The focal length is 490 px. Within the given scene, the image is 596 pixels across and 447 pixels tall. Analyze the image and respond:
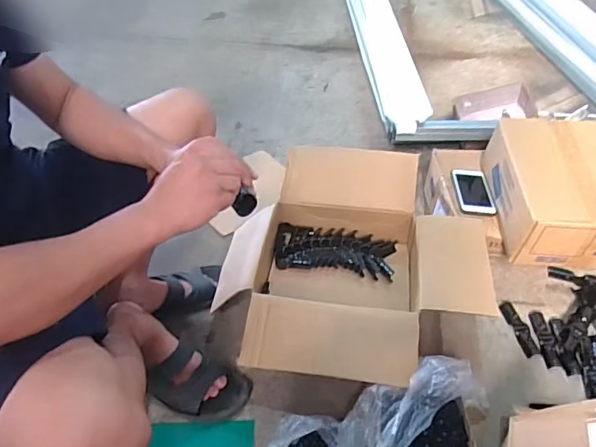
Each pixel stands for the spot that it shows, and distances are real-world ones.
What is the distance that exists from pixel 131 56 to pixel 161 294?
4.853 ft

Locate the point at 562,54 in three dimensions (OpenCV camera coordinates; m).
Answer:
(0.992, -0.636, 1.820)

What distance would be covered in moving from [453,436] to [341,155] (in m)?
0.620

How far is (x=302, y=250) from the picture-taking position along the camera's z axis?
1.054 metres

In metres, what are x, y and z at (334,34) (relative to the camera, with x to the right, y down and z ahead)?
(0.163, -0.839, 2.150)

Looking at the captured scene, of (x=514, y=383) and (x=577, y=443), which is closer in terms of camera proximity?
(x=577, y=443)

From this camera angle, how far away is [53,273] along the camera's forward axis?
0.501 meters

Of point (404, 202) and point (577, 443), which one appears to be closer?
point (577, 443)

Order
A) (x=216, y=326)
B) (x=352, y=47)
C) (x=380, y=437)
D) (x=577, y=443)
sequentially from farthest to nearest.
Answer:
(x=352, y=47), (x=216, y=326), (x=380, y=437), (x=577, y=443)

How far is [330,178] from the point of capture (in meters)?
1.122

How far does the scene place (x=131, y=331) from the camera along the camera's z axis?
0.781 m

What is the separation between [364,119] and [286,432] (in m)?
1.121

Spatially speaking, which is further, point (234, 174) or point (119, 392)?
point (234, 174)

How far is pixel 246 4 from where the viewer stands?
2353mm

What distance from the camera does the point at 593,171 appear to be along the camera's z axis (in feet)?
3.323

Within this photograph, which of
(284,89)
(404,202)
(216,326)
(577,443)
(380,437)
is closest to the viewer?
(577,443)

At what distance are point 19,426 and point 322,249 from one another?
2.242 feet

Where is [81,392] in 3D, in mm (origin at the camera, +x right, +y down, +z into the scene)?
(-216, 169, 485)

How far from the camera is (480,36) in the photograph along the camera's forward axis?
2.143m

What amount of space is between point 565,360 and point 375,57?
108.1 cm

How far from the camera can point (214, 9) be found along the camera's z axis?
2296 mm

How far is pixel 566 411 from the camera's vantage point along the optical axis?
2.169 ft

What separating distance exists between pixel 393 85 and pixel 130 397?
1181 mm
